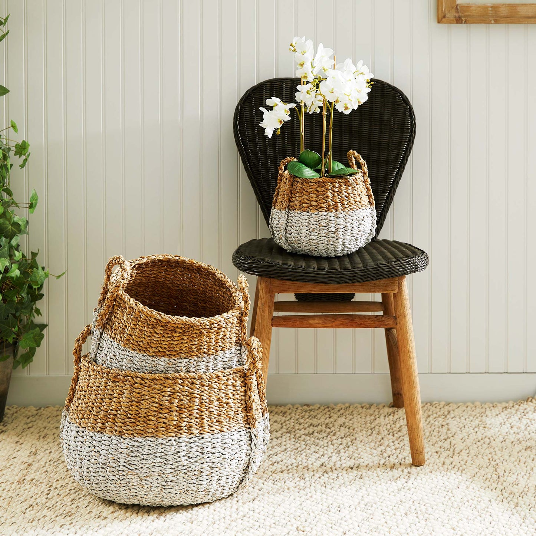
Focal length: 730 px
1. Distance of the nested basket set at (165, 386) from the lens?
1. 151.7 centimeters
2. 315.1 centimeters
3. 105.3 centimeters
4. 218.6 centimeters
1
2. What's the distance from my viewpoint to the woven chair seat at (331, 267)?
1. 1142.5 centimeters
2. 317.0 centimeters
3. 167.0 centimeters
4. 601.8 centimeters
3
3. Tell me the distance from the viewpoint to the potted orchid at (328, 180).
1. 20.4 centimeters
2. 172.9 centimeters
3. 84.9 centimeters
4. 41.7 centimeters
2
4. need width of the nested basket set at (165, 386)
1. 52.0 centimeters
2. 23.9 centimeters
1
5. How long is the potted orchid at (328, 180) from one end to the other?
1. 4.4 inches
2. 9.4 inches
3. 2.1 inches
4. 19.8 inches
4
